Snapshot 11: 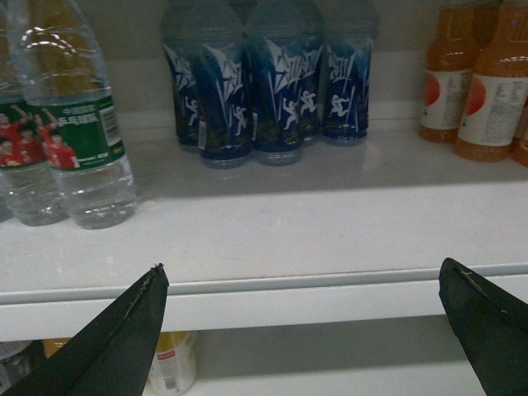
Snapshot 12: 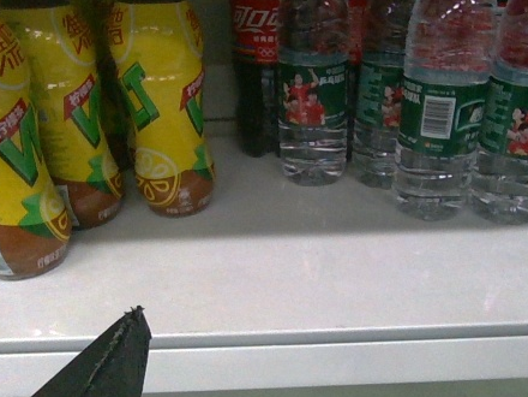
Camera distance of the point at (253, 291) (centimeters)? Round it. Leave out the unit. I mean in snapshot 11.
25
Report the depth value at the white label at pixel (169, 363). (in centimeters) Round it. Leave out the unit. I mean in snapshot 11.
43
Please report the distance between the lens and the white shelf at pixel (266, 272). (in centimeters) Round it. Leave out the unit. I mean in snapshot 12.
35
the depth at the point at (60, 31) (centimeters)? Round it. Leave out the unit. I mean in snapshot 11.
24
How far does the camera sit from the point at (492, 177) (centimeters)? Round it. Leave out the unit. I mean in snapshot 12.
37
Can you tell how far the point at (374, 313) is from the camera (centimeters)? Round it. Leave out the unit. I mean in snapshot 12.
30
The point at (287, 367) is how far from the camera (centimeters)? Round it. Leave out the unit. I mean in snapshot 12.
29
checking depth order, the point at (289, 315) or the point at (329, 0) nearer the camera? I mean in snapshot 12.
point at (289, 315)
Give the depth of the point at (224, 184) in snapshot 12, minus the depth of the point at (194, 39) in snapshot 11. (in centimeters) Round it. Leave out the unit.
12
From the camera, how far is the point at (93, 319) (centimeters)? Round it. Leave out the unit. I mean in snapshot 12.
31
